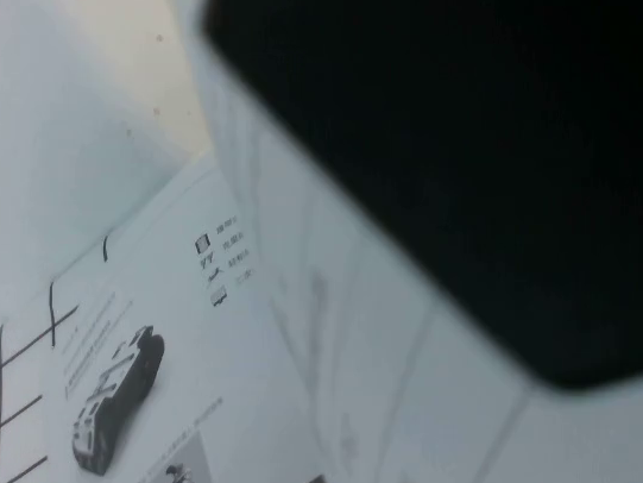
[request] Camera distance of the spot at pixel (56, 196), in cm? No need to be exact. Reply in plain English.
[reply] The z-distance from the camera to the spot at pixel (56, 196) is 41 centimetres.
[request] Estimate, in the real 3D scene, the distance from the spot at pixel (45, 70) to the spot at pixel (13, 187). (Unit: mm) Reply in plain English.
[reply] Measured point to point, the spot at pixel (45, 70) and the spot at pixel (13, 187) are 75 millimetres apart.
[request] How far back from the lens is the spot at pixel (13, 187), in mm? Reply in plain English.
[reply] From the lens, the spot at pixel (13, 187) is about 399 millimetres away.
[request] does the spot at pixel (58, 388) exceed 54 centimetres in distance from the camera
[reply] no
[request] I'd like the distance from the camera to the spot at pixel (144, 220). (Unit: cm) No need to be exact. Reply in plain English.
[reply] Along the camera's viewing axis, the spot at pixel (144, 220) is 41 centimetres out.
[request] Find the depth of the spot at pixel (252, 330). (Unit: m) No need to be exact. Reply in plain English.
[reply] Measured from the camera, the spot at pixel (252, 330) is 0.29 metres away.
